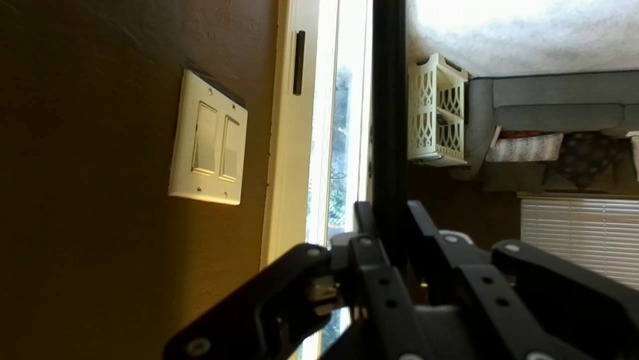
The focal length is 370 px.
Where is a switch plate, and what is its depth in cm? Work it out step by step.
Pixel: (209, 140)
Opposite edges: (203, 200), (217, 90)
Size in the image = √((217 - 203)² + (200 - 90)²) = 111 px
Real size ≈ 11.3 cm
Depth = focal length · real size / size in the image = 370 · 11.3 / 111 = 37.7 cm
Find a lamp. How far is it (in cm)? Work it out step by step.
Pixel: (389, 110)
Opposite edges: (372, 133), (406, 133)
Size in the image = 406 - 372 = 34 px
Real size ≈ 1.4 cm
Depth = focal length · real size / size in the image = 370 · 1.4 / 34 = 15.2 cm
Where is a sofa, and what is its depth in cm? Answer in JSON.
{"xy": [559, 90], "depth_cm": 277.1}
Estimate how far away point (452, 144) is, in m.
2.930
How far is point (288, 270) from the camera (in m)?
0.110
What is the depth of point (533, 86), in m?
2.847
